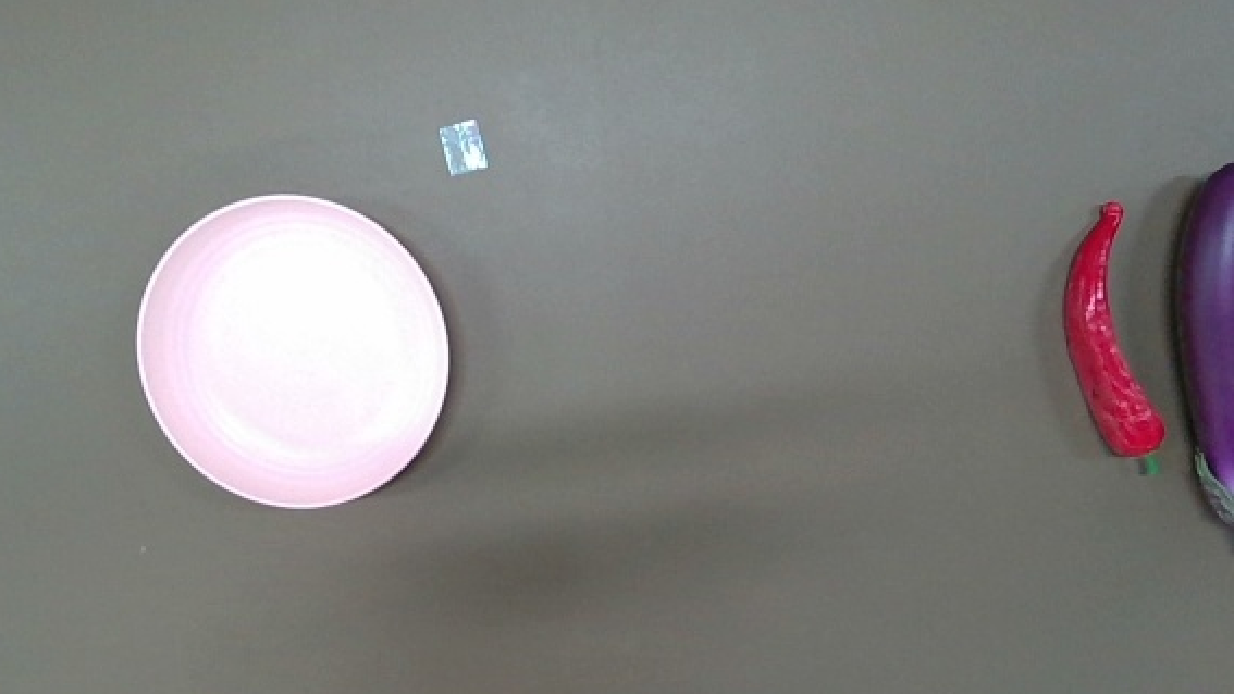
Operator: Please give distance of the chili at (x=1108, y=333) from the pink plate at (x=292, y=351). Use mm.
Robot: 515
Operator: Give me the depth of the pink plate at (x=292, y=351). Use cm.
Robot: 55.0
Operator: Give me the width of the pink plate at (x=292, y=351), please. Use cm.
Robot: 19.5
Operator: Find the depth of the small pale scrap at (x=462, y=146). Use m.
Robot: 0.528
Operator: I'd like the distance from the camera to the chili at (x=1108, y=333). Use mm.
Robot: 519
